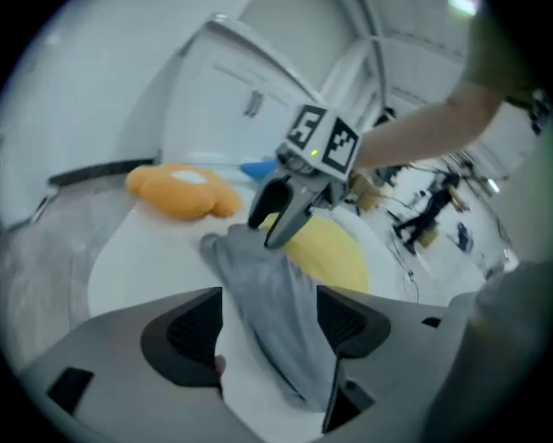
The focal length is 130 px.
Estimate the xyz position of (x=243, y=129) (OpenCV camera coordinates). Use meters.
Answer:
(-0.153, -0.433, 0.539)

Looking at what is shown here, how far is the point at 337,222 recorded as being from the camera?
0.529 meters

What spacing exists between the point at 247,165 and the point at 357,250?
48.3cm

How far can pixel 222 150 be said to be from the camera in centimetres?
54.5

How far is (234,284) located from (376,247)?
1.749 ft

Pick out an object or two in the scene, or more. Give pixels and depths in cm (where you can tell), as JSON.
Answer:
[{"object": "shorts", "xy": [270, 297]}, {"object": "orange plush cushion", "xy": [182, 191], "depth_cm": 21.8}]

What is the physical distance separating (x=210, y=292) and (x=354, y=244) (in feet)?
1.474

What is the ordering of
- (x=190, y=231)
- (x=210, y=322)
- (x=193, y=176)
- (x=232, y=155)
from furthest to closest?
(x=232, y=155) → (x=193, y=176) → (x=190, y=231) → (x=210, y=322)

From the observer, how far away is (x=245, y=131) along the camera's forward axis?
0.553m

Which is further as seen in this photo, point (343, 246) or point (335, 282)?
point (343, 246)

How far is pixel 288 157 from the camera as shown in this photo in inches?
6.65

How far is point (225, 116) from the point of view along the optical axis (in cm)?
44.6

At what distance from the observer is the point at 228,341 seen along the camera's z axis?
11.9 cm

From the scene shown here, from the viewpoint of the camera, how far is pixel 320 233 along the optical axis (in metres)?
0.369

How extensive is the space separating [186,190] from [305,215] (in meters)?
0.225

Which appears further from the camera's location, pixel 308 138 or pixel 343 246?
pixel 343 246

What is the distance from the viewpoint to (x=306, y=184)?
6.32 inches

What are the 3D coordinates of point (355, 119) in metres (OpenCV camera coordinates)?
(1.525, -1.990, 1.986)
